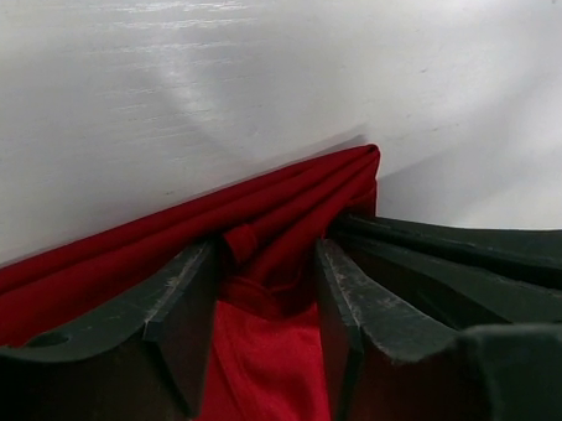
distance camera point (276,311)
Answer:
161 millimetres.
How far does point (535,273) lie from the point of view of this shot?
Answer:
134 millimetres.
How far into the scene is point (34,165), counting from the camera?
Answer:
116 millimetres.
For this image, determine the depth of point (254,114).
Answer:
141 millimetres.
What's the depth of point (186,377) in this frame?
Answer:
108 millimetres.
Can you tell if point (87,338) is closer to the camera than point (228,410)? Yes or no?
Answer:
Yes.
